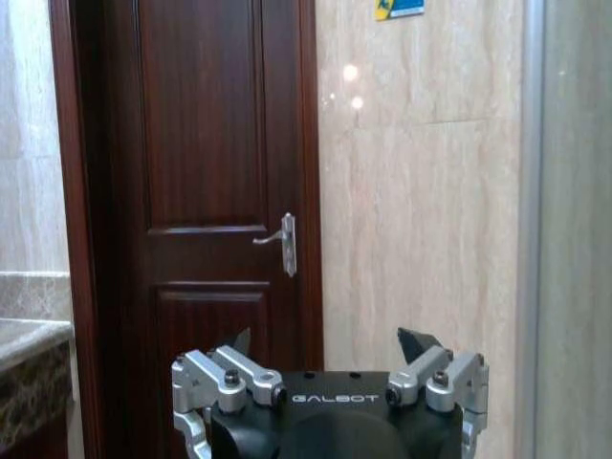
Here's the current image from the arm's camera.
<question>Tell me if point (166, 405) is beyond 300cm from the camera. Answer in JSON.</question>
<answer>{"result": false}</answer>
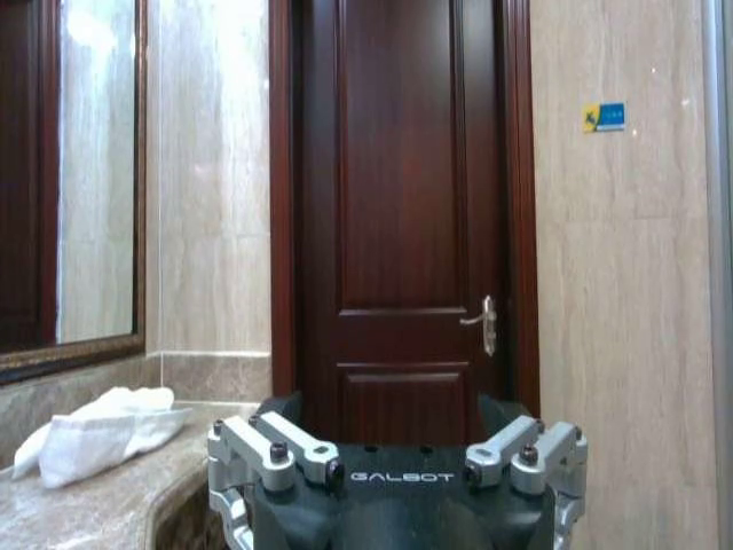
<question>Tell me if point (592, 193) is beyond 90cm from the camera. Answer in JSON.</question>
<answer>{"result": true}</answer>
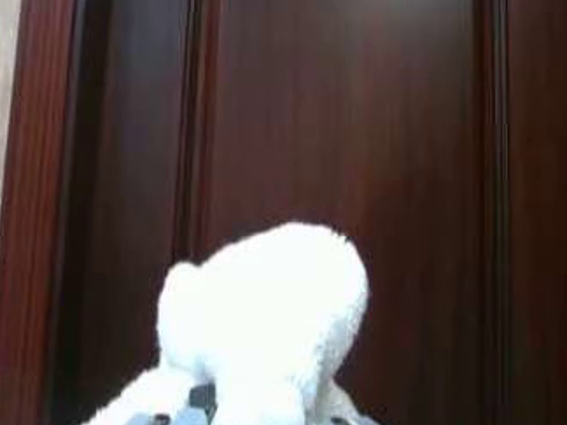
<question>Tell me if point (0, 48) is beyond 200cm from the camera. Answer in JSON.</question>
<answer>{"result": false}</answer>
